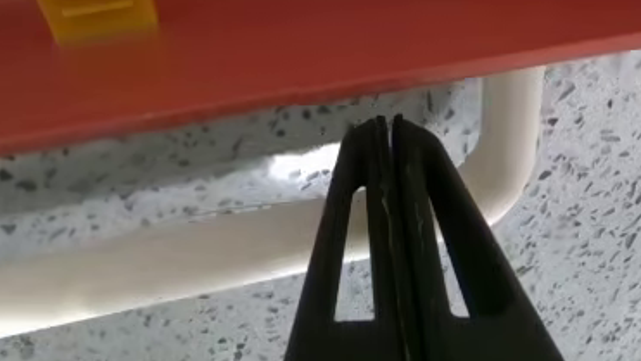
### How far into the scene is the white rectangular loop handle located at (510, 133), counting from the camera in cm?
13.2 centimetres.

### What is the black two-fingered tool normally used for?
Gripping and picking things up.

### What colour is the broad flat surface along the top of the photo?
The broad flat surface along the top is red.

### If I'm looking through this camera, how far away is point (303, 183) in cm?
14.4 centimetres.

### How far apart are point (166, 107) and the white rectangular loop handle located at (510, 133) in real space, point to point in cm?
8.8 centimetres.

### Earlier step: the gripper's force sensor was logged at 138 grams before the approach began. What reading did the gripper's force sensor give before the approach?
The force sensor read 138 grams before the approach.

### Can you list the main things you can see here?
Black gripper fingers, white loop handle, red object, yellow piece, speckled surface.

### Could you check which is nearer to the camera, point (44, 332) or point (562, 294)?
Point (44, 332).

